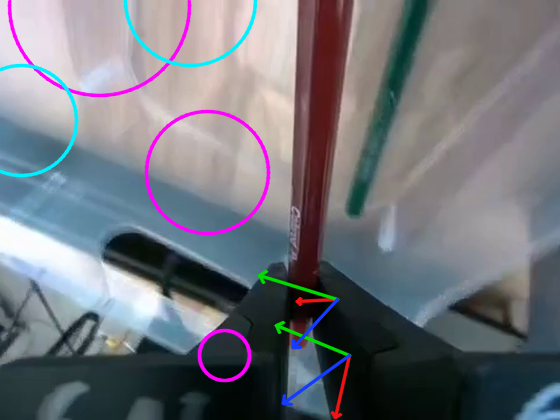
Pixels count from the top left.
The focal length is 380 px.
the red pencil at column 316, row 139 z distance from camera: 70 millimetres.
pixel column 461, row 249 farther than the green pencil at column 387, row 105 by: 36 millimetres.
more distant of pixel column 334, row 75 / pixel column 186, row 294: Pixel column 186, row 294.
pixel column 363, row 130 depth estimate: 143 millimetres.
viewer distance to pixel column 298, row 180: 76 millimetres.
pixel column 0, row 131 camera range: 208 millimetres.
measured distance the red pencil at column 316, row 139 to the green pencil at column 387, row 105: 75 millimetres.
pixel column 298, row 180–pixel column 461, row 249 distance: 123 millimetres.
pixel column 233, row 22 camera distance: 130 millimetres.
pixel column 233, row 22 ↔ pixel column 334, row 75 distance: 82 millimetres.
